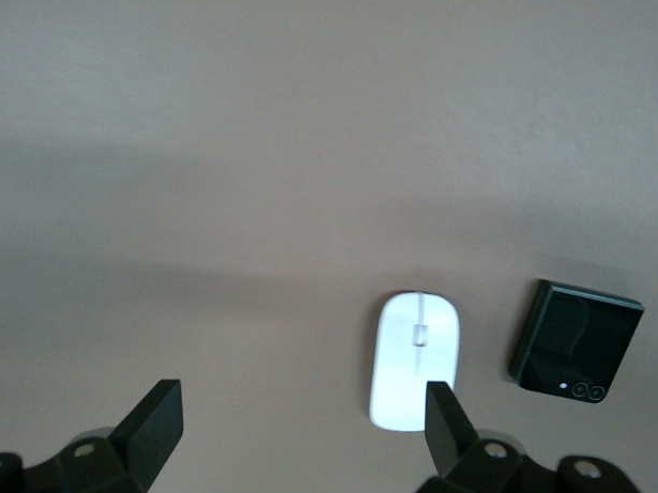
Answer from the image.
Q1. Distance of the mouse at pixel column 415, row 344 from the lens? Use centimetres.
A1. 28.8 cm.

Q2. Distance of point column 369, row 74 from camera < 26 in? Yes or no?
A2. yes

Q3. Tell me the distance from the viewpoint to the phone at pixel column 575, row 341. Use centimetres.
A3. Around 29.9 cm.

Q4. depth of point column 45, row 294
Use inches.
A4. That's 11.9 in.

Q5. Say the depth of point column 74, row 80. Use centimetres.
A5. Estimated at 27.0 cm.

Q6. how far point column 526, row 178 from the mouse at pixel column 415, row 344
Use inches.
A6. 5.5 in or so.

